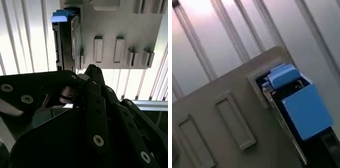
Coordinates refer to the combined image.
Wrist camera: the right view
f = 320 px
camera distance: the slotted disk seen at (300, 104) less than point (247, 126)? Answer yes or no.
Yes.
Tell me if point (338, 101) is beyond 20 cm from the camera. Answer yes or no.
Yes.
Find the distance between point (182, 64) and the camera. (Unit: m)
About 0.334 m.
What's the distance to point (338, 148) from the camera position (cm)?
I'd say 18.6 cm.
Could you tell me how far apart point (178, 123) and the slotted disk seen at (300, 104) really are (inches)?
It comes to 6.9 in.
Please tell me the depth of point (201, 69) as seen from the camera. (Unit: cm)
It's 33.5 cm away.
